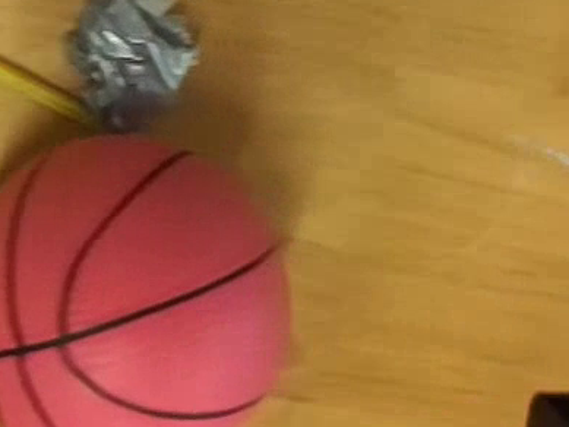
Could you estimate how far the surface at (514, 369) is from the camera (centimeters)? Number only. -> 50
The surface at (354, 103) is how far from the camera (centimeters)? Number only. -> 43
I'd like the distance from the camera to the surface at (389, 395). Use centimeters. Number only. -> 49
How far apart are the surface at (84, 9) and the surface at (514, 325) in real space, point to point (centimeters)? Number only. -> 23
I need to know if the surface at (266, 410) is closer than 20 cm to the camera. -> nope
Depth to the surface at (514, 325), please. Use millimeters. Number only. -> 492
